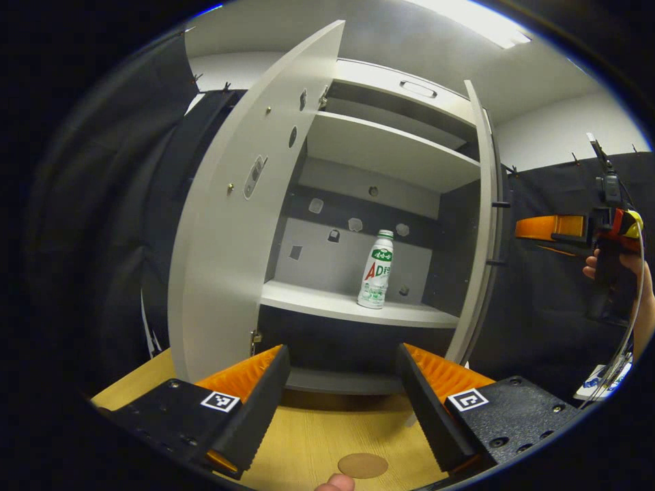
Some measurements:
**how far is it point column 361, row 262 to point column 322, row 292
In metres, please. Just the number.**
0.170

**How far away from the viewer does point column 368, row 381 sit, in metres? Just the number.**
0.421

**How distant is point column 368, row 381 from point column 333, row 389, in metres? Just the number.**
0.097

